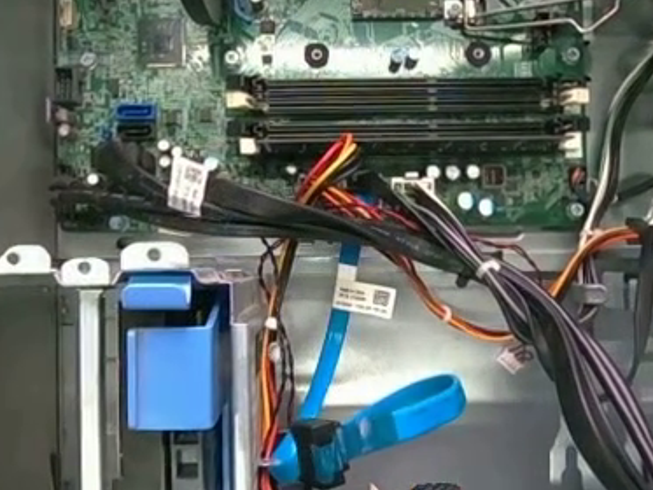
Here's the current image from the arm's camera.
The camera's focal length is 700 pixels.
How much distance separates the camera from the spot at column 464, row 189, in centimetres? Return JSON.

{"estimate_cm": 32.0}

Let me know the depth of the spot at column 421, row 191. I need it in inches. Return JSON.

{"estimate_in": 11.3}

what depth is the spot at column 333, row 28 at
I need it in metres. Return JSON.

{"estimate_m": 0.325}

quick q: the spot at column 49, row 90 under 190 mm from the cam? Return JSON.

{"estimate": false}

